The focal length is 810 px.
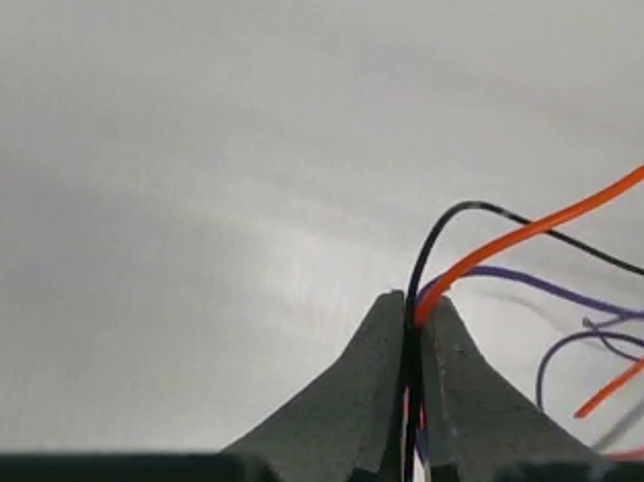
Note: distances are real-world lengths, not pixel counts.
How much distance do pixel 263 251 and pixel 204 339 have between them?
4.2 centimetres

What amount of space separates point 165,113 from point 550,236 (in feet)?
0.56

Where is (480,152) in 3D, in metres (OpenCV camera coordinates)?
(0.066, -0.038, 0.339)

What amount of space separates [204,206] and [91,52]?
0.07 m

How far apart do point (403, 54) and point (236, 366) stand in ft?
0.48

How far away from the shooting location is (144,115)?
0.32 metres

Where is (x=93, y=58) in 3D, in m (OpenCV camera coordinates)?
(-0.089, -0.070, 0.312)

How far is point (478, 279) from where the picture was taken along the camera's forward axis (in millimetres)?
339

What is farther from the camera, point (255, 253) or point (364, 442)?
point (255, 253)

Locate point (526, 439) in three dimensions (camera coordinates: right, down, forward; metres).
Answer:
(0.020, 0.020, 0.078)

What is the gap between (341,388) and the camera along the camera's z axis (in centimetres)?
9.5

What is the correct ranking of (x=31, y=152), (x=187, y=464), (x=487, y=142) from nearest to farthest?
(x=187, y=464), (x=31, y=152), (x=487, y=142)

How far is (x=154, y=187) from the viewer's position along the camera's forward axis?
316 millimetres

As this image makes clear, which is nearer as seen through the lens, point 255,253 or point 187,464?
point 187,464

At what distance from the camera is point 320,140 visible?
327 millimetres

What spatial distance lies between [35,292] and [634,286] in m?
0.25

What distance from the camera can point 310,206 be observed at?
1.071ft

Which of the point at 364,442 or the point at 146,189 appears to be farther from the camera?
the point at 146,189

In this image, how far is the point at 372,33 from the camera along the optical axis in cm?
33.0

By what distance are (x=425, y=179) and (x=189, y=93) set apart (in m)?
0.10

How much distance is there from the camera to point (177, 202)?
31.7 centimetres

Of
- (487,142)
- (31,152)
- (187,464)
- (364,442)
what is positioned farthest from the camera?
(487,142)

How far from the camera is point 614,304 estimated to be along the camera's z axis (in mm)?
351
